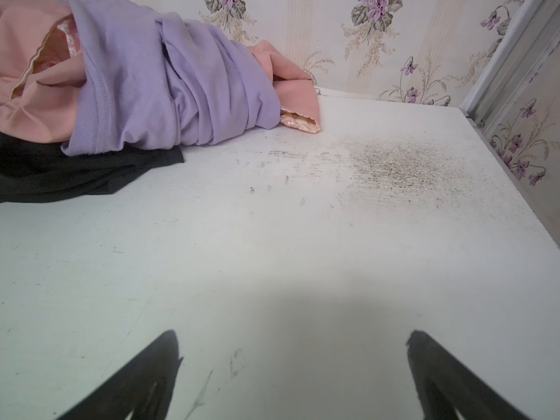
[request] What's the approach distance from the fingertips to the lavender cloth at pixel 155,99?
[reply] 17.8 cm
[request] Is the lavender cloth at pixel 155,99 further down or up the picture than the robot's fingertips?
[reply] Up
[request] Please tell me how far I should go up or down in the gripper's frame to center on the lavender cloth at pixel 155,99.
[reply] 7.3 cm up
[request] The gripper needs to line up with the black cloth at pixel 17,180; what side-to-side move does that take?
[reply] 22.2 cm to the left
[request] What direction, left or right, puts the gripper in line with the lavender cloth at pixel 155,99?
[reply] Left
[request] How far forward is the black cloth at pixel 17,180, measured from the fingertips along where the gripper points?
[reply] 12.3 cm
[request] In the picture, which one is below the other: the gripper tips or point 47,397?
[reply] Point 47,397
